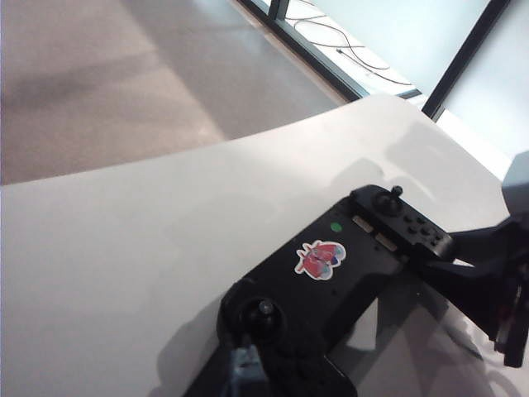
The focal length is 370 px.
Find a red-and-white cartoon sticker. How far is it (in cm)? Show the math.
Position in the image: (320, 256)
Opposite edges: (299, 257), (341, 263)
Apparent size = √((341 − 299)² + (263 − 257)²) = 42 px
Real size ≈ 3.5 cm
Distance from the camera = focal length × real size ÷ apparent size = 370 × 3.5 ÷ 42 = 30.8 cm
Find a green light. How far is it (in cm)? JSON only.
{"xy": [336, 227], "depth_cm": 32.8}
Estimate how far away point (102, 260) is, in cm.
28.8
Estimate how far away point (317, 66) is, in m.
1.961
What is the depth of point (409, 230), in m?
0.332
